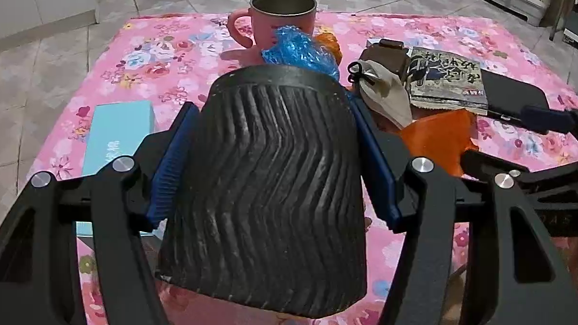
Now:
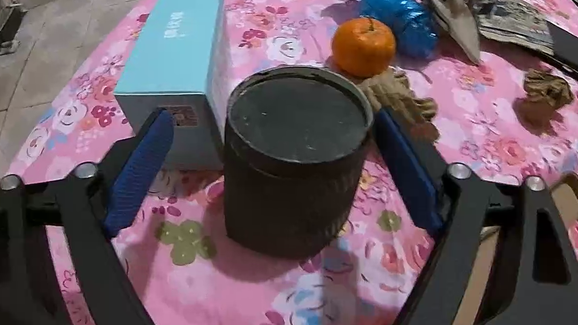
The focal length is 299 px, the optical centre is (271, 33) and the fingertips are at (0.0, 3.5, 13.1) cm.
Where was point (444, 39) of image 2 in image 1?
[376, 113]
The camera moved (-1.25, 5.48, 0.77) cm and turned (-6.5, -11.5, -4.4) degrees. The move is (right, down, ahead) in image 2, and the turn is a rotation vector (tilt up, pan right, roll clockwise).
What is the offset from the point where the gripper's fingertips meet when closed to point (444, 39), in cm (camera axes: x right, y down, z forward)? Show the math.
Same point in image 1: (376, 113)
Lens distortion: too large to triangulate
Depth by eye ~ 25.5 cm
Right of the camera ~ 16.8 cm
Down from the camera ~ 0.6 cm
From the fingertips = (right, down, depth) - fingertips = (16.8, 0.6, 25.5) - (0.0, 3.5, 13.1) = (16.8, -2.9, 12.4) cm
Between the fingers? no
